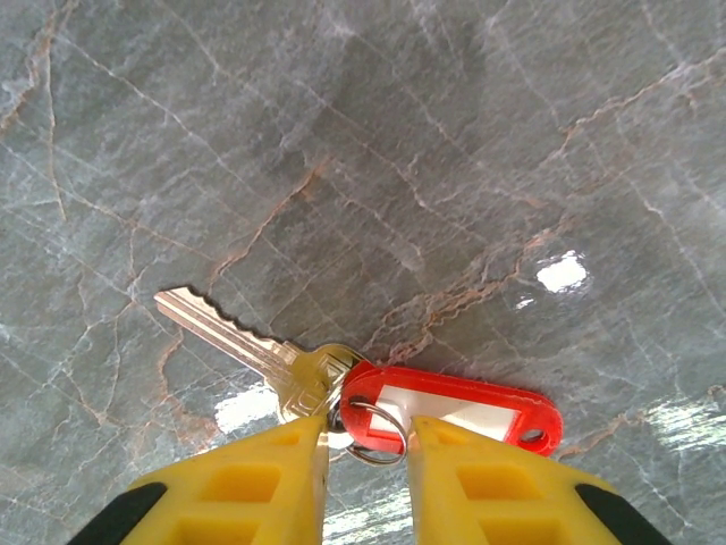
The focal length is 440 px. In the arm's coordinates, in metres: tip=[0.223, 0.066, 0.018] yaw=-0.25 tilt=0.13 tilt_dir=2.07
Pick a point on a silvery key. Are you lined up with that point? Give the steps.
Silvery key: at (244, 341)
Where the gripper would land: (370, 423)
Error right in the image ≈ -0.027 m
Error up in the image ≈ 0.018 m
Image right, in the arm's axes = (cos(yaw), sin(yaw)) = (cos(-0.25), sin(-0.25)) = (0.969, -0.247)
Image up, in the arm's axes = (-sin(yaw), cos(yaw)) = (0.247, 0.969)
Move = error right * image right + error up * image up = -0.027 * (0.969, -0.247) + 0.018 * (0.247, 0.969) = (-0.022, 0.024) m
New position = tip + move = (0.223, 0.066) + (-0.022, 0.024) = (0.201, 0.090) m
Distance to move = sqrt((-0.022)^2 + 0.024^2) = 0.033 m
Lined up (within 0.02 m)? 0.033 >= 0.02, so no
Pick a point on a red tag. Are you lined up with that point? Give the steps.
Red tag: at (454, 411)
Where the gripper would land: (370, 423)
Error right in the image ≈ 0.017 m
Error up in the image ≈ 0.004 m
Image right, in the arm's axes = (cos(yaw), sin(yaw)) = (cos(-0.25), sin(-0.25)) = (0.969, -0.247)
Image up, in the arm's axes = (-sin(yaw), cos(yaw)) = (0.247, 0.969)
Move = error right * image right + error up * image up = 0.017 * (0.969, -0.247) + 0.004 * (0.247, 0.969) = (0.017, 0.000) m
New position = tip + move = (0.223, 0.066) + (0.017, 0.000) = (0.240, 0.066) m
Distance to move = sqrt(0.017^2 + 0.000^2) = 0.017 m
Lined up (within 0.02 m)? 0.017 < 0.02, so yes
